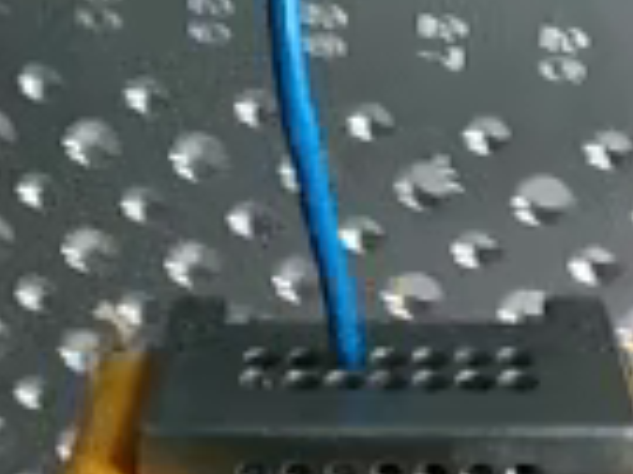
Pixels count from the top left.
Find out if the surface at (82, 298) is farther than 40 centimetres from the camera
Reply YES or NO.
NO
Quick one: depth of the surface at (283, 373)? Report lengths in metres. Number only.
0.120
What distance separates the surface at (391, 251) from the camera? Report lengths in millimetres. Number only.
241
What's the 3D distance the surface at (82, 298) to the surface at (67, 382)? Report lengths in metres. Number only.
0.017
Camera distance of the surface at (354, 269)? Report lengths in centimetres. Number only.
24.2
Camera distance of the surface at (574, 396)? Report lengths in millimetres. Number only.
116
